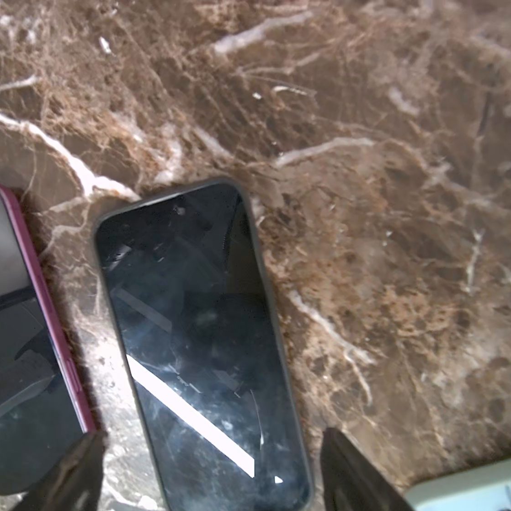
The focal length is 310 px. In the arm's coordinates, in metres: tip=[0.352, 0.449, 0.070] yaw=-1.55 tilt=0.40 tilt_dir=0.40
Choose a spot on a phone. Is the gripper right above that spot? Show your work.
Phone: pixel (191, 332)
Where the gripper would land: (225, 374)
Gap right in the image ≈ -0.016 m
Gap up in the image ≈ 0.019 m
Image right, in the arm's axes = (cos(yaw), sin(yaw)) = (cos(-1.55), sin(-1.55)) = (0.021, -1.000)
Image up, in the arm's axes = (-sin(yaw), cos(yaw)) = (1.000, 0.021)
Move = gap right · image right + gap up · image up = -0.016 · (0.021, -1.000) + 0.019 · (1.000, 0.021) = (0.019, 0.016) m
Goal = tip + move = (0.352, 0.449) + (0.019, 0.016) = (0.371, 0.465) m
Length of the move = √(0.019² + 0.016²) = 0.025 m
Lined up (within 0.02 m)? 0.025 ≥ 0.02, so no
